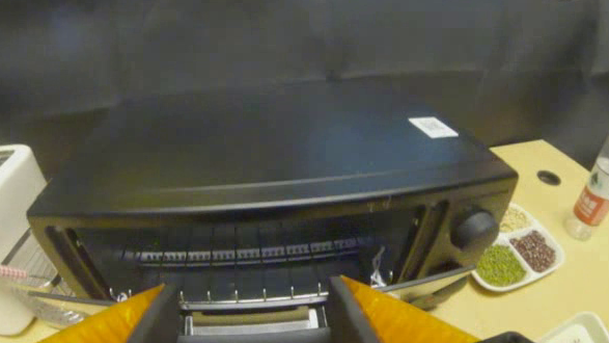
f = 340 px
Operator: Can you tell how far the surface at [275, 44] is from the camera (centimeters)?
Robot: 45.9 cm
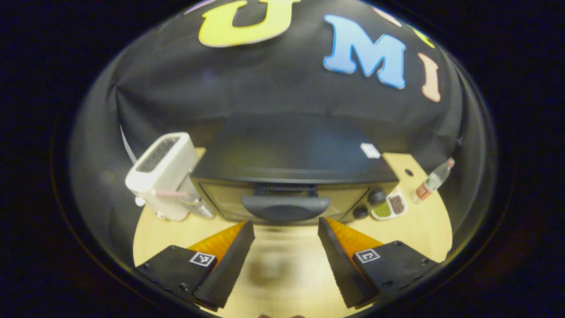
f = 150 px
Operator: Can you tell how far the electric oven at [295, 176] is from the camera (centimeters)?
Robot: 13.1 cm
